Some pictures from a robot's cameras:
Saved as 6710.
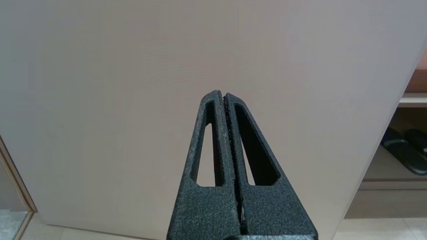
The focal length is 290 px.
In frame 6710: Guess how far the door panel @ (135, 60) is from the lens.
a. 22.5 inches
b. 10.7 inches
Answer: a.
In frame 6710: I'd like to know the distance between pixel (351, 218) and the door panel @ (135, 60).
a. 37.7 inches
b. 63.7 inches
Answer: a.
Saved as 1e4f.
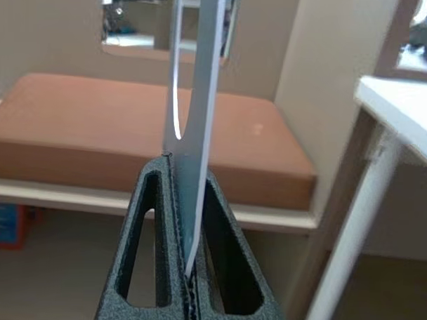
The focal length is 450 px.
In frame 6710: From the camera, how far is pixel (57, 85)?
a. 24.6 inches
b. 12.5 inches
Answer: a.
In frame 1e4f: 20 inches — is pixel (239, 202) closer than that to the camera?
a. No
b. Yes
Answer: a.
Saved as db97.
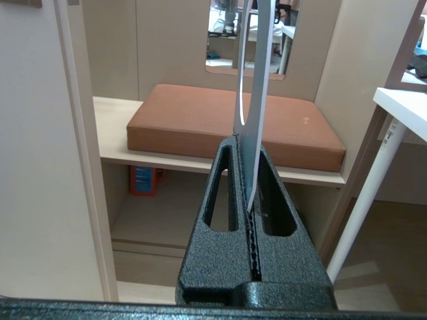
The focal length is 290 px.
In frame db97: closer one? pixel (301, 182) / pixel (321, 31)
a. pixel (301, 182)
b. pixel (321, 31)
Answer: a.
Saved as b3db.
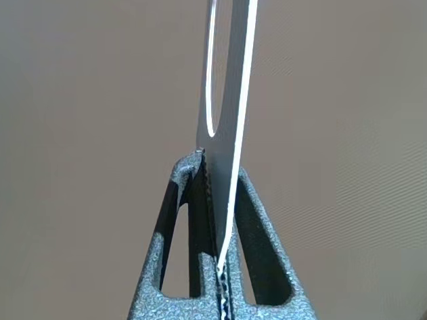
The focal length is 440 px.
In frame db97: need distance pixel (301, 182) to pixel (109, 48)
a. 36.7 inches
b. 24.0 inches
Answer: a.
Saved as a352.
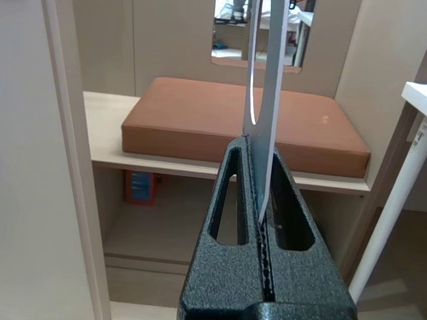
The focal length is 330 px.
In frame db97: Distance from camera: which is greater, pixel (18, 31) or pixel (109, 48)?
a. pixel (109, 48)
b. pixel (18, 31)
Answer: a.
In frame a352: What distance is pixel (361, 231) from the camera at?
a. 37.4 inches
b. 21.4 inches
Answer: a.
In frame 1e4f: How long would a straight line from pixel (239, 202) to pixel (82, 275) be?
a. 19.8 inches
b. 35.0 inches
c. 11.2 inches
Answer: a.
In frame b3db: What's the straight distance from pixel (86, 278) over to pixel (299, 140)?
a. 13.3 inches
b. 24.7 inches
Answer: a.
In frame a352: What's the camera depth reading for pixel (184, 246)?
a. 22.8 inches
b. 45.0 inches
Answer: b.
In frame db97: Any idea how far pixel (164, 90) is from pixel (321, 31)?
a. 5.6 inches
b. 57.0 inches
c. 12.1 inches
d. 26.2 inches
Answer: d.
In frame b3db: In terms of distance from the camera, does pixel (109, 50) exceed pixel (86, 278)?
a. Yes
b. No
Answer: b.
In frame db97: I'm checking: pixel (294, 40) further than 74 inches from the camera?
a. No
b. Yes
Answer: a.
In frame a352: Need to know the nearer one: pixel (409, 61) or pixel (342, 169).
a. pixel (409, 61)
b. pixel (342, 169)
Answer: a.
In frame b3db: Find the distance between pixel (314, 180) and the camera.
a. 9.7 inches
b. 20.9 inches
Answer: a.
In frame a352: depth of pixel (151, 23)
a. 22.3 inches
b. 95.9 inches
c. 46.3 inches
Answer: c.
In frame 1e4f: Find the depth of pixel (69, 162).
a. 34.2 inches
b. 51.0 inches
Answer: a.
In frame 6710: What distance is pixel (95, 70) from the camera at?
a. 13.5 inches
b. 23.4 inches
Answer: b.
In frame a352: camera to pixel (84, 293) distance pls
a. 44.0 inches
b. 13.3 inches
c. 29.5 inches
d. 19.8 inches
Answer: c.
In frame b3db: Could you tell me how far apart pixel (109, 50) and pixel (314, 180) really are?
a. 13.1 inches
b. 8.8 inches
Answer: b.
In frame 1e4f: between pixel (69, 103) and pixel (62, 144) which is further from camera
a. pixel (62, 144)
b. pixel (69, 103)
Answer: b.
